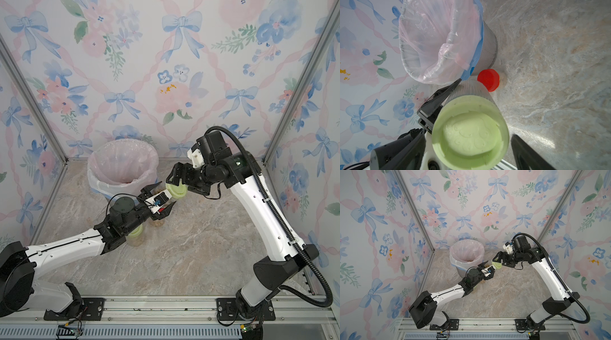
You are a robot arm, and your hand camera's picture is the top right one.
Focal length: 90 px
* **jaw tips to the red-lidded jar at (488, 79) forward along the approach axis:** 21.5 cm.
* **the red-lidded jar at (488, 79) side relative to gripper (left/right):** Right.
